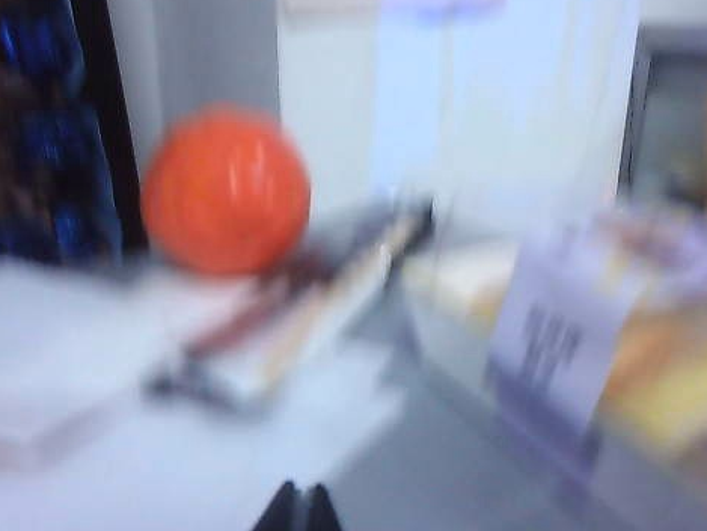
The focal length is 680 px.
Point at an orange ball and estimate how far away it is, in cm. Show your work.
Pixel: (225, 184)
Endpoints: (146, 175), (309, 208)
Size in pixels = √((309 − 146)² + (208 − 175)²) = 166 px
True size ≈ 7.2 cm
Distance from the camera = focal length × true size ÷ size in pixels = 680 × 7.2 ÷ 166 = 29.5 cm
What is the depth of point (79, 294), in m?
0.298
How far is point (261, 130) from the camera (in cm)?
30.5
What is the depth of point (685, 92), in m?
1.074
